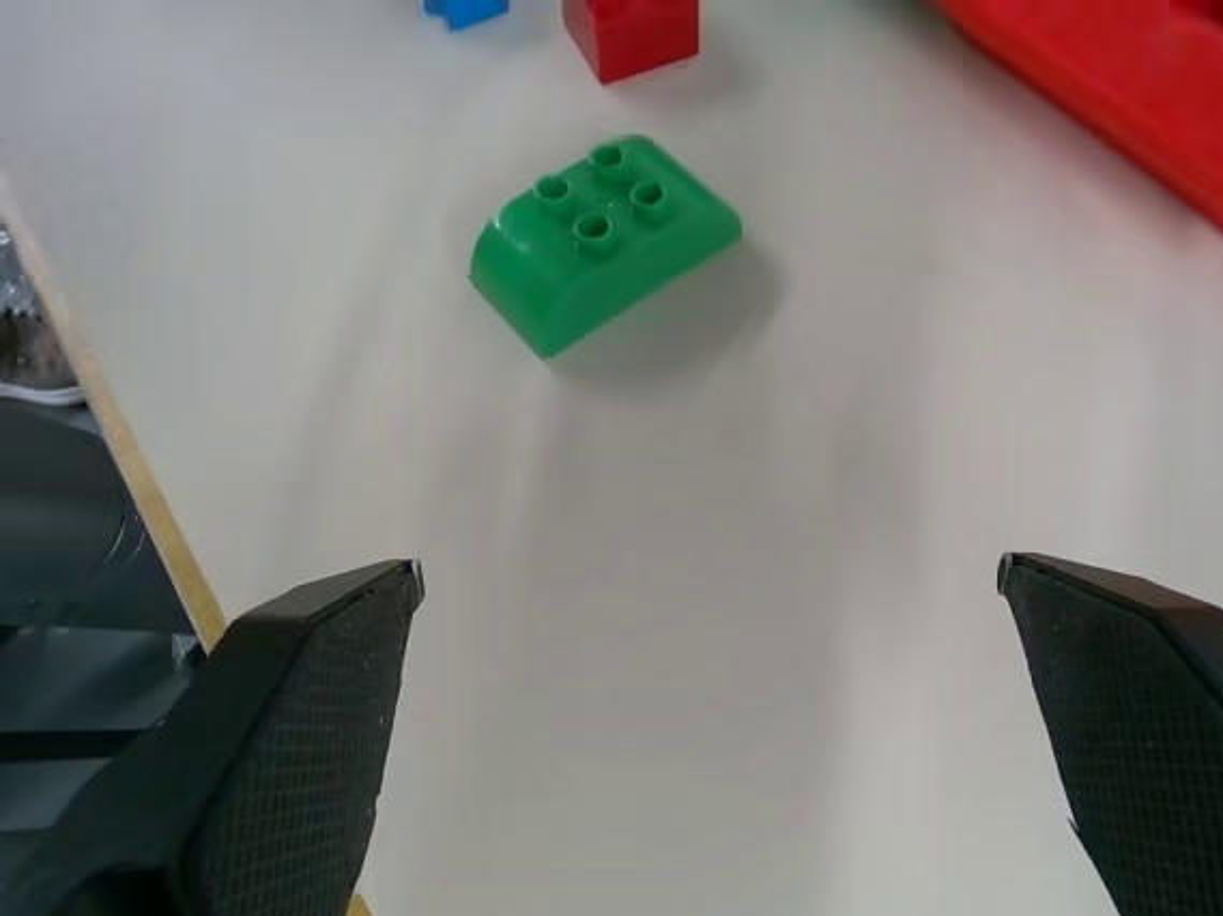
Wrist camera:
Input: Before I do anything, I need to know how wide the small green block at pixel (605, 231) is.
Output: About 3 cm.
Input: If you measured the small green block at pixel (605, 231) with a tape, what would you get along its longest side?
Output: About 6 cm.
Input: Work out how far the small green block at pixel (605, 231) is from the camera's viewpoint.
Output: About 20 cm.
